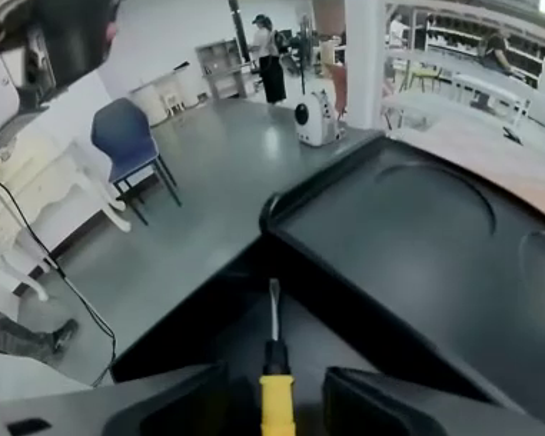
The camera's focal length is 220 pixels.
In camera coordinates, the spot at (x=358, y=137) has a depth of 1.96 meters.
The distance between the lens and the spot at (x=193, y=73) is 3.87 meters.
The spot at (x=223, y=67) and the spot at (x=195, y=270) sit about 4.55 meters from each other.
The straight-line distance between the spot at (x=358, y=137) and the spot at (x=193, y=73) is 3.64 meters.
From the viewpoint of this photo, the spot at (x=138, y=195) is 1.85 meters away.
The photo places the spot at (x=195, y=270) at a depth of 1.18 meters.
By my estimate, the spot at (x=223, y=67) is 4.14 meters from the camera.
